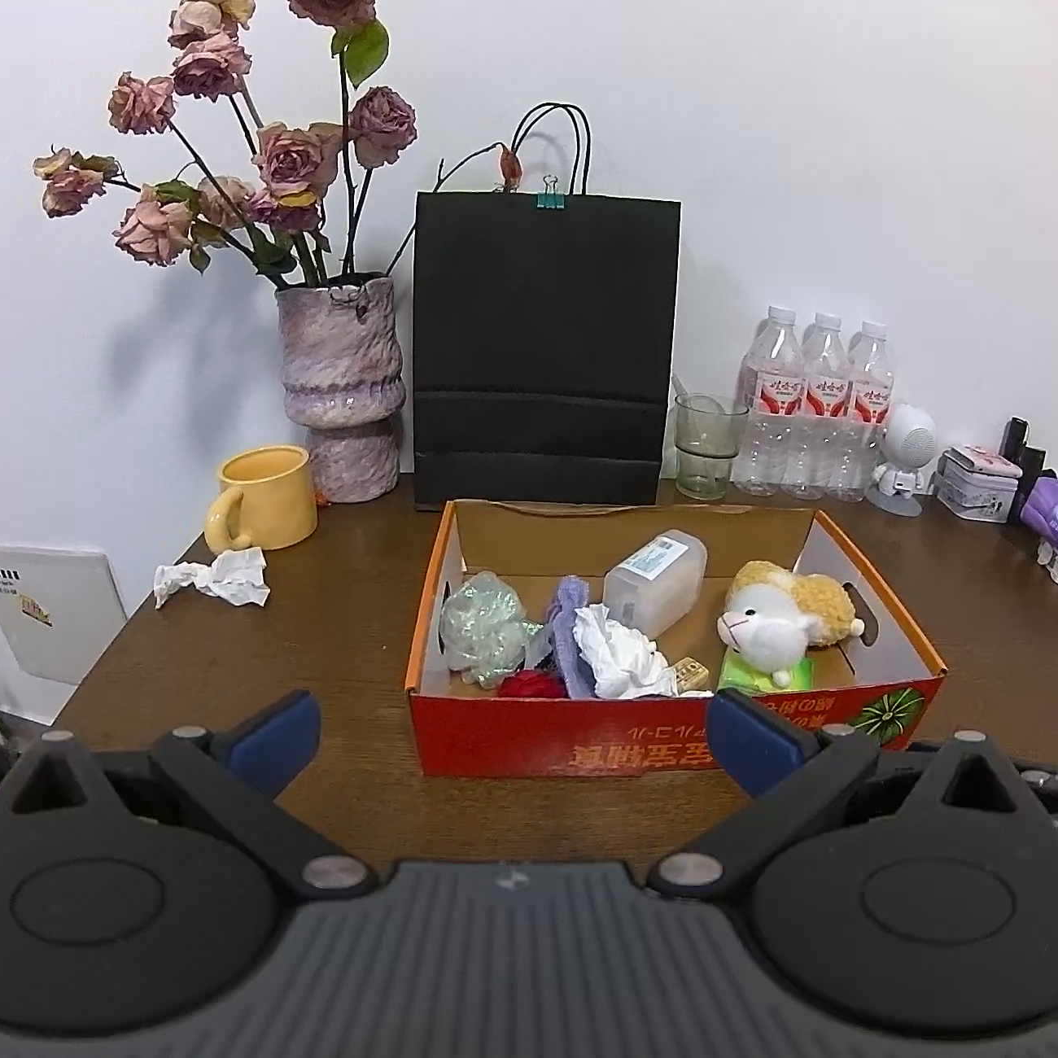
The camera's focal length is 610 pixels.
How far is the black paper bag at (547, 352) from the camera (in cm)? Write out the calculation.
Physical size ≈ 25.2 cm
Edges: (411, 349), (672, 355)
Size in the image = √((672 − 411)² + (355 − 349)²) = 261 px
Distance from the camera = focal length × physical size ÷ size in the image = 610 × 25.2 ÷ 261 = 58.9 cm
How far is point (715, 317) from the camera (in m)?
0.640
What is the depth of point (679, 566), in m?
0.434
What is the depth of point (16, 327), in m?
0.651
